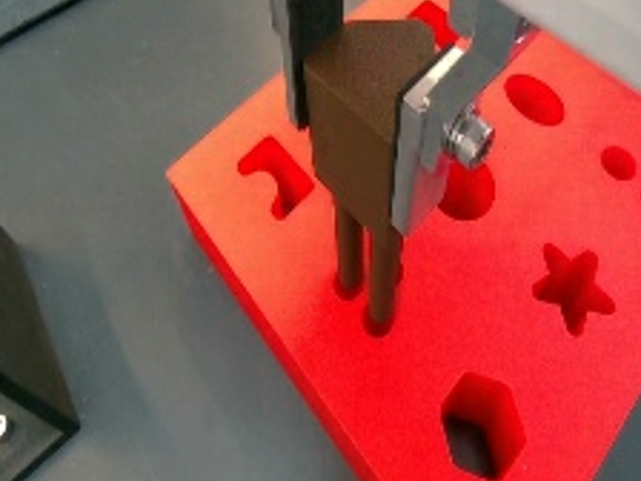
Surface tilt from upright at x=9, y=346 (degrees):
1
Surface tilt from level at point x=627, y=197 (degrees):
1
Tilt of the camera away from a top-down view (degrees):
32
